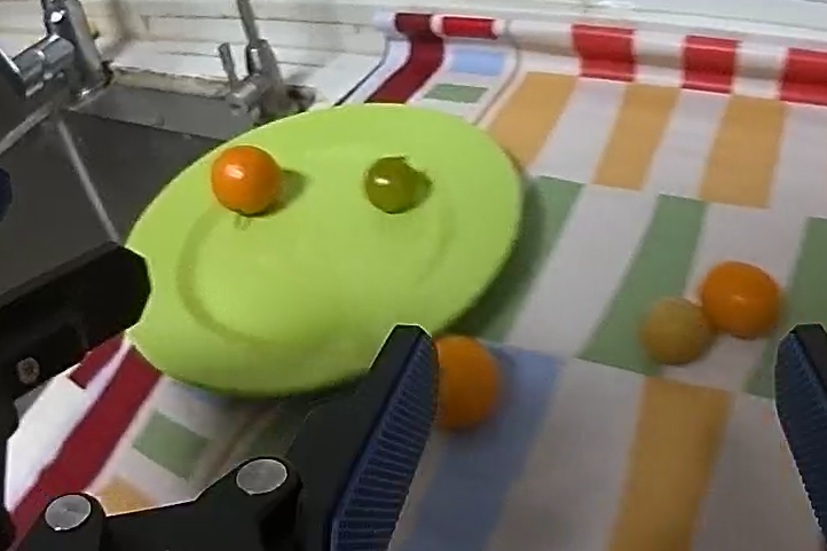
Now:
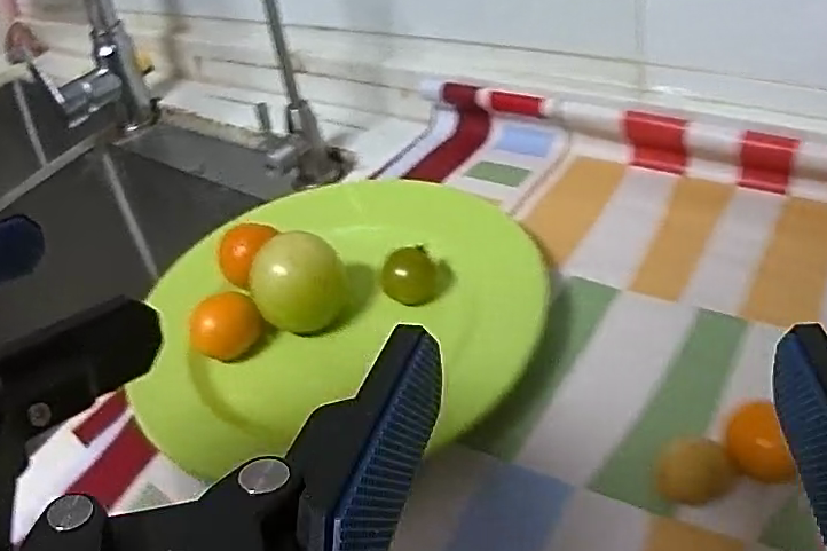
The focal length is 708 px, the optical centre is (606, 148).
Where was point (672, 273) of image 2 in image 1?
[632, 166]
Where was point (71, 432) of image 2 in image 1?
[65, 380]
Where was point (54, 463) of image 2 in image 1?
[48, 416]
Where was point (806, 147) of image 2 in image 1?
[745, 47]
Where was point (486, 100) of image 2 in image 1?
[438, 26]
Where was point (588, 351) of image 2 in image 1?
[562, 238]
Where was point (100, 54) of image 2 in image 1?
[50, 21]
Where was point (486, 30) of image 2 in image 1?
out of view
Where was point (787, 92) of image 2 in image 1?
out of view
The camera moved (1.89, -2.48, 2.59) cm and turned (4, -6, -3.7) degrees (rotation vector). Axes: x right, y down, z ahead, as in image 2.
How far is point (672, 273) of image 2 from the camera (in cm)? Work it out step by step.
Same point in image 1: (632, 166)
Lens distortion: small
Corrected for the turn = (632, 166) rotated by (-4, 6, 3.7) degrees = (704, 220)
Disparity in y = 220 − 273 = -53 px
Pixels from centre = 220 − 148 = 72 px
Depth = (focal length × move down − pixels from centre × move ahead) ÷ disparity = (708 × (-2.48) − 72 × 2.59) ÷ (-53) = (-1755.84 − 186.48) ÷ (-53) = -1942.32 ÷ (-53) = 36.6 cm
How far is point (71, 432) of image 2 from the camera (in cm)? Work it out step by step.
Same point in image 1: (65, 380)
Lens distortion: too large to triangulate
Depth by eye ≈ 25.9 cm
